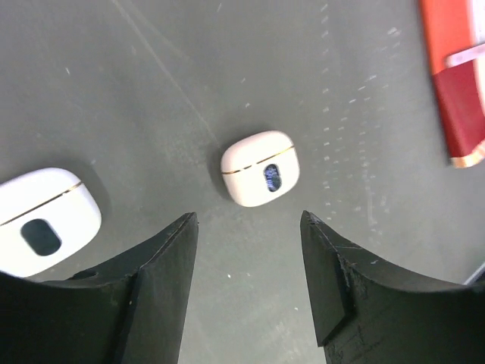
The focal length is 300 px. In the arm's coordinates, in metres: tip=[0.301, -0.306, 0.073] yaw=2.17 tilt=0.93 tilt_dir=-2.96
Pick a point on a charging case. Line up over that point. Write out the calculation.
Charging case: pixel (49, 211)
Where the gripper would land: (207, 207)
Gap right in the picture ≈ -0.088 m
Gap up in the picture ≈ 0.006 m
Picture right, in the arm's axes = (cos(yaw), sin(yaw)) = (cos(2.17), sin(2.17)) = (-0.564, 0.826)
Picture up, in the arm's axes = (-sin(yaw), cos(yaw)) = (-0.826, -0.564)
Move = gap right × picture right + gap up × picture up = -0.088 × (-0.564, 0.826) + 0.006 × (-0.826, -0.564) = (0.045, -0.076) m
New position = tip + move = (0.301, -0.306) + (0.045, -0.076) = (0.346, -0.382) m
Length of the move = √(0.045² + (-0.076)²) = 0.088 m
Lined up before the move (within 0.02 m)? 0.088 ≥ 0.02, so no
